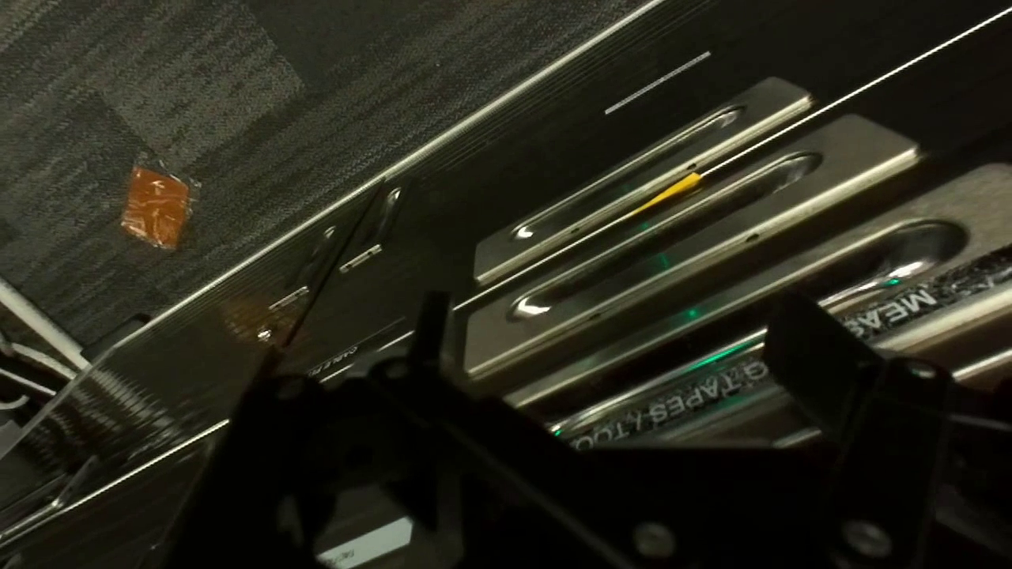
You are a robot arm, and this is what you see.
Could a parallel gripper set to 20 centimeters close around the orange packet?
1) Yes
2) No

1) Yes

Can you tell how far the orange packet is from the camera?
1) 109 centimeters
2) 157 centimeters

1) 109 centimeters

